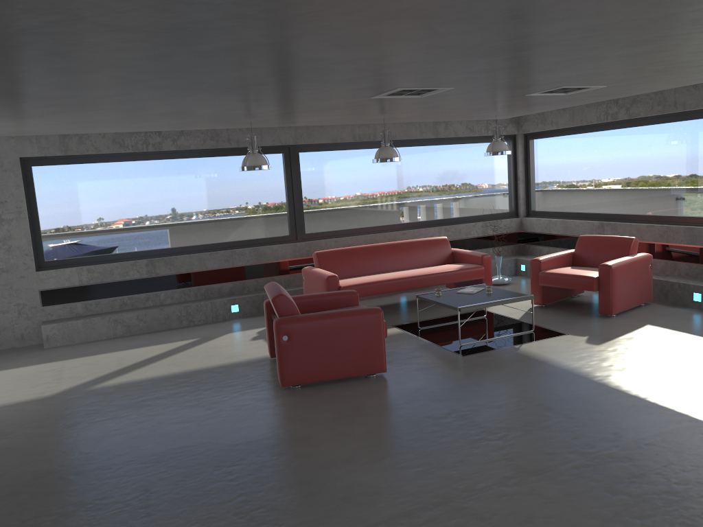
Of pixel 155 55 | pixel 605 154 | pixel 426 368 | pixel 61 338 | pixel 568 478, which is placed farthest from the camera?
pixel 605 154

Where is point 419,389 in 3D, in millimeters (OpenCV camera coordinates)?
(611, 1126, 5441)

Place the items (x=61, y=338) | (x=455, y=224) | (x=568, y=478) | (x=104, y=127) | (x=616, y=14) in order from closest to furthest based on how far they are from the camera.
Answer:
(x=616, y=14), (x=568, y=478), (x=104, y=127), (x=61, y=338), (x=455, y=224)

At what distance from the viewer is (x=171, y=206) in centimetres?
876

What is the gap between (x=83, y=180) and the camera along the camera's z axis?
8272mm

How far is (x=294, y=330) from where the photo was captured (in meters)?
5.57

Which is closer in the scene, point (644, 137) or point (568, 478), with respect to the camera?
point (568, 478)

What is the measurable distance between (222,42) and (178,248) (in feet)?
20.0

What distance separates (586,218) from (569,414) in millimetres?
5789

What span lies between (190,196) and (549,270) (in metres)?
5.13

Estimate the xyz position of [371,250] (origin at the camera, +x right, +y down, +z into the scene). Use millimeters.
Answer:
(301, -199, 9048)

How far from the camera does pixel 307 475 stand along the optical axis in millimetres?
4009

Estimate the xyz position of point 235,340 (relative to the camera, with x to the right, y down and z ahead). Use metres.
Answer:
(-1.45, 0.96, 7.62)

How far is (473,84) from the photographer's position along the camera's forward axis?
527cm

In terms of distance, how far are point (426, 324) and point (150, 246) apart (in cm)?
408

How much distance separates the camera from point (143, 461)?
4.38 meters

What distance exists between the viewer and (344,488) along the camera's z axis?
3.80 metres

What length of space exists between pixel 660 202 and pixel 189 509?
756cm

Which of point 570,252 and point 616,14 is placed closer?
point 616,14

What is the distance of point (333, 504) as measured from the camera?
363 centimetres

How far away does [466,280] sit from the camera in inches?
342

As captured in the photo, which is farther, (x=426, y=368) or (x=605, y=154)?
(x=605, y=154)

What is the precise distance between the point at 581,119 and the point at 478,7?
7.39 metres
